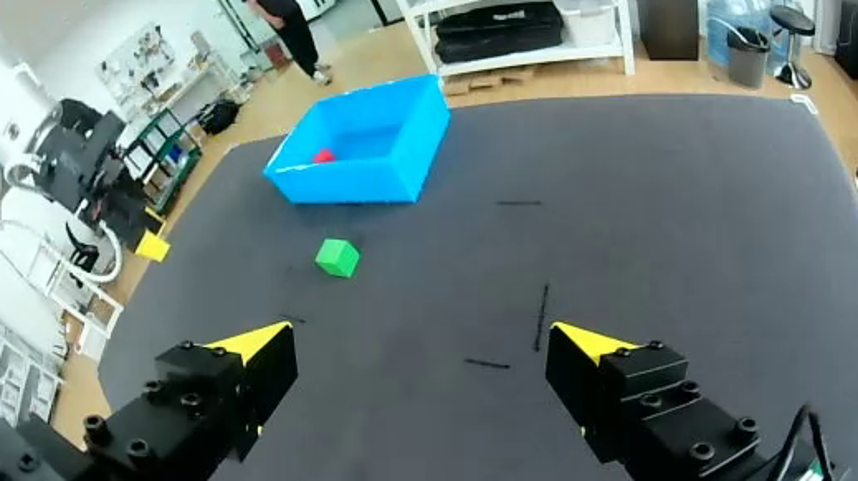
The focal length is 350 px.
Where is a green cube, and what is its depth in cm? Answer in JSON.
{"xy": [339, 260], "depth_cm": 35.1}
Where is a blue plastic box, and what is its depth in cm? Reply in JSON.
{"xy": [382, 129], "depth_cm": 53.0}
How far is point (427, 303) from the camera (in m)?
0.311
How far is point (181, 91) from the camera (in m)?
3.434
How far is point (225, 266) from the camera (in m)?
0.469
